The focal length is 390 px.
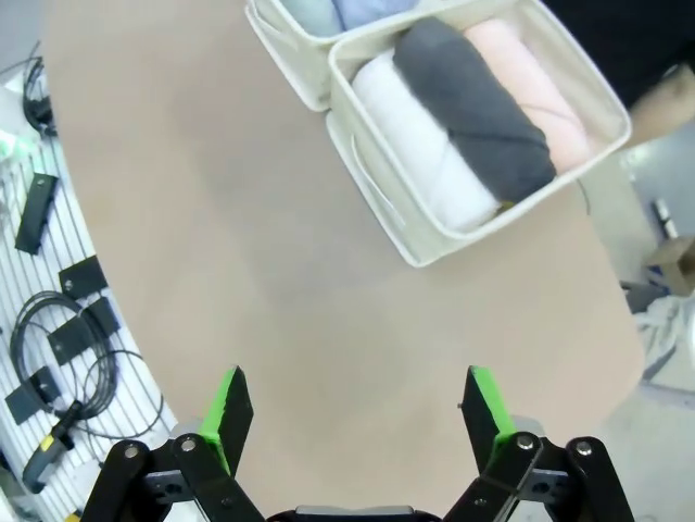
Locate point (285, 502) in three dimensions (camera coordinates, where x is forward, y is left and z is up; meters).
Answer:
(0.421, 0.083, -0.285)

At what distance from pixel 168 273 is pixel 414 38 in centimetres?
37.4

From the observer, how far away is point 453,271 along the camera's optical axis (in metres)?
0.457

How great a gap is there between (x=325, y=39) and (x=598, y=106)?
317mm

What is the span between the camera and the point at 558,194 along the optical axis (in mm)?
476

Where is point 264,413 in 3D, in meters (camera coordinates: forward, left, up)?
(0.429, 0.102, -0.167)

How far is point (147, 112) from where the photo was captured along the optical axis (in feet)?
1.470

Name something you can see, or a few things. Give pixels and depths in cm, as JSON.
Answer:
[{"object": "white towel", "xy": [418, 143], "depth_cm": 39.1}, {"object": "pink towel", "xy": [534, 79], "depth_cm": 40.5}]

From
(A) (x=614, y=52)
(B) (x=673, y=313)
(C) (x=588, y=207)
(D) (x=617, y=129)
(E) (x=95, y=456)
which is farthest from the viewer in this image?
(C) (x=588, y=207)

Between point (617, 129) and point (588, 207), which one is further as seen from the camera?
point (588, 207)

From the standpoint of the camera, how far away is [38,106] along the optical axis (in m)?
0.549

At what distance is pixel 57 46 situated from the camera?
445 mm

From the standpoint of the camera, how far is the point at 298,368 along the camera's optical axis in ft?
1.431

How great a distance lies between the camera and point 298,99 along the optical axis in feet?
1.516

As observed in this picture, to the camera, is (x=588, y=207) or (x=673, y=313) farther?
(x=588, y=207)

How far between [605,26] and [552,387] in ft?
1.622

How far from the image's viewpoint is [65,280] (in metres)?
0.544

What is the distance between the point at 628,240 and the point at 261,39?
1656 millimetres
